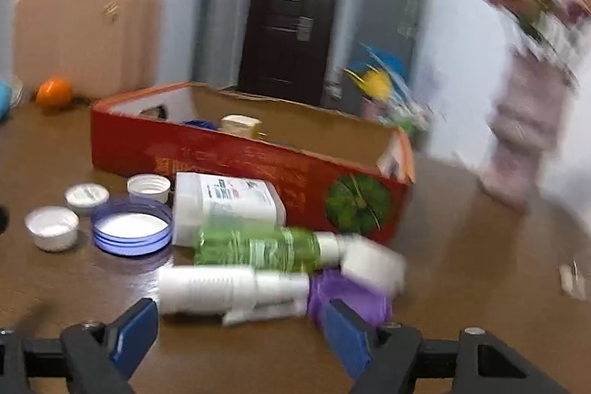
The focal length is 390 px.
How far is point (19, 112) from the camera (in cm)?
58.5
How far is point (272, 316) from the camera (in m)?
0.234
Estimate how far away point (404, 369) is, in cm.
7.2
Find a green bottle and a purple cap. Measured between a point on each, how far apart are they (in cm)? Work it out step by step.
Green bottle: at (252, 244), depth ≈ 25.8 cm
Purple cap: at (329, 284), depth ≈ 24.0 cm
Gap in the image plane ≈ 5.5 cm
Depth gap = 25.8 - 24.0 = 1.8 cm
Straight-line distance = √(gap in the image plane² + depth gap²) = √(5.5² + 1.8²) = 5.8 cm
